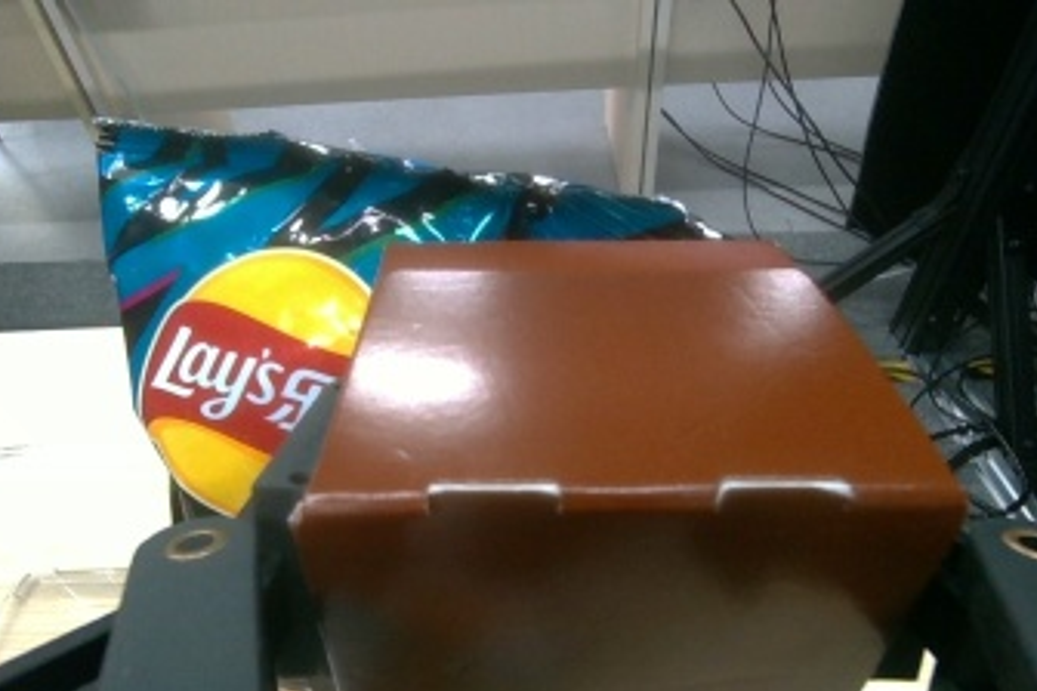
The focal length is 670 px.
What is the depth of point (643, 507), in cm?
6.1
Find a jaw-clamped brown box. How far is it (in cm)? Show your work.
Pixel: (618, 464)
Edges: (307, 490), (961, 490)
Apparent size = 961 - 307 = 654 px
Real size ~ 6.1 cm
Distance from the camera = focal length * real size / apparent size = 670 * 6.1 / 654 = 6.2 cm
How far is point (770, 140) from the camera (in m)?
1.826
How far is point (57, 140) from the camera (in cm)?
211.7
